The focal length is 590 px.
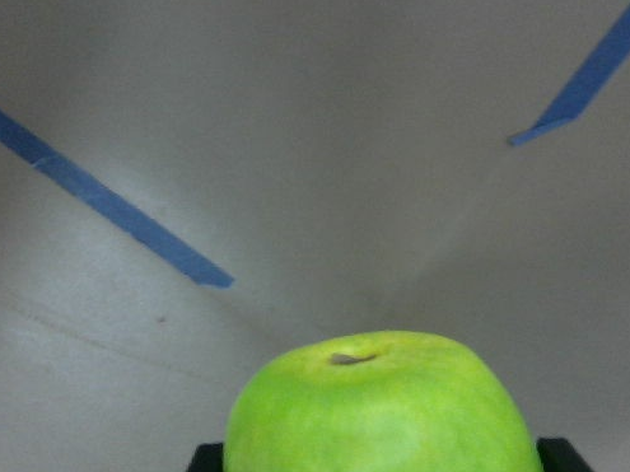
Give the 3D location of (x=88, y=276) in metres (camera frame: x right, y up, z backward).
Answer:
(-0.084, -0.015, -0.223)

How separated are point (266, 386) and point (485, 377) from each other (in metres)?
0.06

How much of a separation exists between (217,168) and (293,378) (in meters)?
0.09

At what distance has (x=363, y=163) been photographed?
0.20 metres

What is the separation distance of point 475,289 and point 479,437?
0.07m

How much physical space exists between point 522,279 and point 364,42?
0.314 ft

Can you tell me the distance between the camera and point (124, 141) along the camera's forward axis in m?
0.21

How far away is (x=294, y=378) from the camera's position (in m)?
0.16

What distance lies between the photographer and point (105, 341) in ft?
0.74

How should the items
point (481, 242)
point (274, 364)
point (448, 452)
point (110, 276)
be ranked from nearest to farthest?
point (448, 452), point (274, 364), point (481, 242), point (110, 276)

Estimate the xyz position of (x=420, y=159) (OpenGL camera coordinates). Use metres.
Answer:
(0.036, 0.026, -0.200)

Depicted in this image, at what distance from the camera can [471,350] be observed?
8.09 inches

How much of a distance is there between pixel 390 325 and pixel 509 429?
67mm

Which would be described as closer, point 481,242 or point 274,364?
point 274,364

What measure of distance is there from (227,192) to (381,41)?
0.242ft

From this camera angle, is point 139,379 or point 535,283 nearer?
point 535,283

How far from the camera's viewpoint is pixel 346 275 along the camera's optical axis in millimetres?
209

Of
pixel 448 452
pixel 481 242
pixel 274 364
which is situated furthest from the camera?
pixel 481 242

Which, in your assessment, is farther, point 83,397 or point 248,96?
point 83,397

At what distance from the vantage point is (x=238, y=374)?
8.66 inches

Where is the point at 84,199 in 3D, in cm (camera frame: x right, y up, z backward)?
(-8.4, 1.3, -21.9)

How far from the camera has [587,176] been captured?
7.57 inches

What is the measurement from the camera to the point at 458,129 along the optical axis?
0.644 ft
